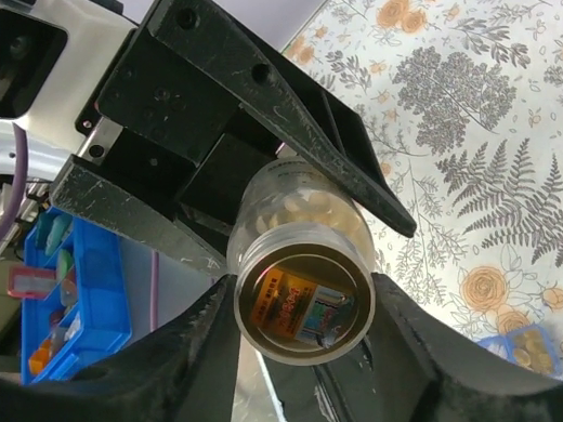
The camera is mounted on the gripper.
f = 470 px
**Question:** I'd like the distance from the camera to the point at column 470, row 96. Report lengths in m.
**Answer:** Its depth is about 0.462 metres.

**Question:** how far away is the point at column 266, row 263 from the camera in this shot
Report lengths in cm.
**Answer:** Maybe 12.5 centimetres.

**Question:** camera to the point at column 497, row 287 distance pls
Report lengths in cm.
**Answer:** About 38.6 centimetres.

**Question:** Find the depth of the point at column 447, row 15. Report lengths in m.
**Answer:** Roughly 0.515 metres.

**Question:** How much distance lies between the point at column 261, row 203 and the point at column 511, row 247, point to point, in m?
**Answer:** Somewhere around 0.310 metres.

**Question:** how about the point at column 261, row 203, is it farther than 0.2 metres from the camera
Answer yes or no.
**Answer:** No

